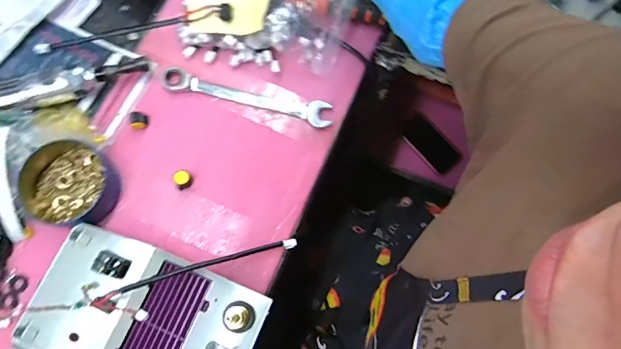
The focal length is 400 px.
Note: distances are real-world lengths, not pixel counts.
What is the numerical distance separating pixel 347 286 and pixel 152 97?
38.4 centimetres

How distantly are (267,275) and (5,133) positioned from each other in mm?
348

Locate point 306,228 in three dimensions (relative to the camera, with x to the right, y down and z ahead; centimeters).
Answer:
(-0.6, 8.6, 64.2)

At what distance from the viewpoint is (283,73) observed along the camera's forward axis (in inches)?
20.16

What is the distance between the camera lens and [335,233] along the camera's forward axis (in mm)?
651

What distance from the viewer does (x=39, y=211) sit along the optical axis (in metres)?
0.46

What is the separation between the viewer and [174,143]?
487 millimetres

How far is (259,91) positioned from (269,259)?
0.699 ft

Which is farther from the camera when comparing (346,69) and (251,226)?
(346,69)

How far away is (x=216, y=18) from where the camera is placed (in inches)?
19.70

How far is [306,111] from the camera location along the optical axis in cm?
50.4

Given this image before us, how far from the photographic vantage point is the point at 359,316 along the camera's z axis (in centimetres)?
55.0

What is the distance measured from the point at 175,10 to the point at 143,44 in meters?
0.06

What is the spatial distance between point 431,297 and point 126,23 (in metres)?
0.51

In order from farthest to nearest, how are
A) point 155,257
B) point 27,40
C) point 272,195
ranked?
point 27,40
point 272,195
point 155,257

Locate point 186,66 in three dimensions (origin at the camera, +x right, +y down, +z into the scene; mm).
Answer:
(-163, -142, 527)

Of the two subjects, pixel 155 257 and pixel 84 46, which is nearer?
pixel 155 257

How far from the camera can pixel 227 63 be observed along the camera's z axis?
0.52 metres

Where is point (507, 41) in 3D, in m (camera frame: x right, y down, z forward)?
(0.140, -0.095, 0.285)

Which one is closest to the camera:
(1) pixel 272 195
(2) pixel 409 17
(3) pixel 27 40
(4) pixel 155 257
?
(2) pixel 409 17

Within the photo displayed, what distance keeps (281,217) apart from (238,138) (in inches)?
4.42

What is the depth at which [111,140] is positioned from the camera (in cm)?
47.8

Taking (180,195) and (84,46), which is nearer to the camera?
(180,195)
